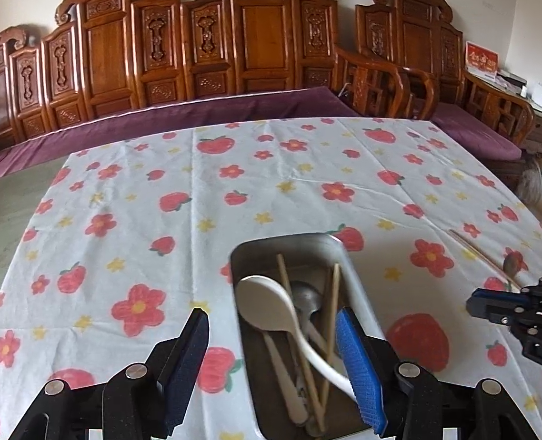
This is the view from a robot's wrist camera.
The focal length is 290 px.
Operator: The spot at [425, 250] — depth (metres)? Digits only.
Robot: 0.372
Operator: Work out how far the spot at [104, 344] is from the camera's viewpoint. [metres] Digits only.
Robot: 0.263
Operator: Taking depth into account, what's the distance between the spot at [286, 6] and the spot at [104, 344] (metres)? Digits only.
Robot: 1.369
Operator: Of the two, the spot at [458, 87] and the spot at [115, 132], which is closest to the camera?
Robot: spot at [115, 132]
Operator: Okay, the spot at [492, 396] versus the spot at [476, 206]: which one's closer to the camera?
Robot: spot at [492, 396]
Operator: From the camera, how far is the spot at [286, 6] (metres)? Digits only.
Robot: 1.051
